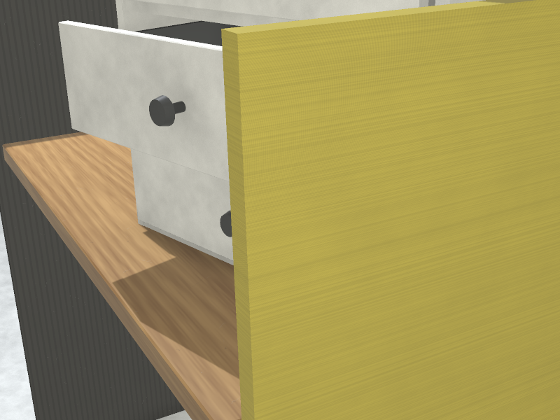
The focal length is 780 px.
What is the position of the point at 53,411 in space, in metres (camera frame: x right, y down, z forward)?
(-0.469, 0.418, 1.613)

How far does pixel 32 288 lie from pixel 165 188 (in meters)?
0.724

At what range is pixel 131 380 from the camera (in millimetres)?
1681

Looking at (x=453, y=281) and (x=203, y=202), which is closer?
(x=453, y=281)

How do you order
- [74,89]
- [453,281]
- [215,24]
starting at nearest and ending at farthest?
[453,281]
[74,89]
[215,24]

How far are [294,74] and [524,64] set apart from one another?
0.571 feet

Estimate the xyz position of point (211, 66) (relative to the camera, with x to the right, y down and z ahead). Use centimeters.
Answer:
(-5.8, -12.1, 65.8)

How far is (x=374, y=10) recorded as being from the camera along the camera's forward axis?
24.10 inches

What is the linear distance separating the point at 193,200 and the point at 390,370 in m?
0.381

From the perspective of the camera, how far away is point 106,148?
1277mm

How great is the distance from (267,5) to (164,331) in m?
0.314

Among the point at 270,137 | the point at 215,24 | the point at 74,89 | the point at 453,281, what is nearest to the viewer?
the point at 270,137

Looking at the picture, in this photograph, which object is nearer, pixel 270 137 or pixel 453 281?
pixel 270 137

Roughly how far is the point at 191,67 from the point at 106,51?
13.3cm

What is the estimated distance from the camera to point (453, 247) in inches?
21.01

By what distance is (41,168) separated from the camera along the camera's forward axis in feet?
3.908

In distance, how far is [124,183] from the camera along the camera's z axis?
3.667 feet

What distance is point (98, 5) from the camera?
1393 mm

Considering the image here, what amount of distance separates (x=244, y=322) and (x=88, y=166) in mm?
779

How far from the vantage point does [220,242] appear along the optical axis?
2.779 ft

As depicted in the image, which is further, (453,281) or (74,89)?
(74,89)

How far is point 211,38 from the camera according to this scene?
0.952m

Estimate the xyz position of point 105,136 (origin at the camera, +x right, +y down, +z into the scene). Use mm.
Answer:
(-182, -77, 811)
